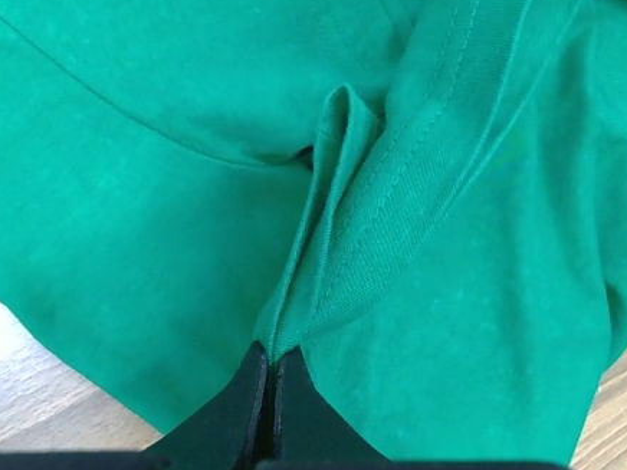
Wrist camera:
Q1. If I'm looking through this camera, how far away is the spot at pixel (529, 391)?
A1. 21.8 centimeters

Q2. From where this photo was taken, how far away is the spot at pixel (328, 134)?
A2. 17.4 centimeters

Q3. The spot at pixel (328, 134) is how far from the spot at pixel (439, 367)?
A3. 9.9 centimeters

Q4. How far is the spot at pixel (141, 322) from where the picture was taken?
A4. 19.6 centimeters

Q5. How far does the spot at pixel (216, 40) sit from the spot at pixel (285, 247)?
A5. 7.7 centimeters

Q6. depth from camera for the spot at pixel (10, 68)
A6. 19.0 centimeters

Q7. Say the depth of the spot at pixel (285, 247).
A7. 20.4 centimeters

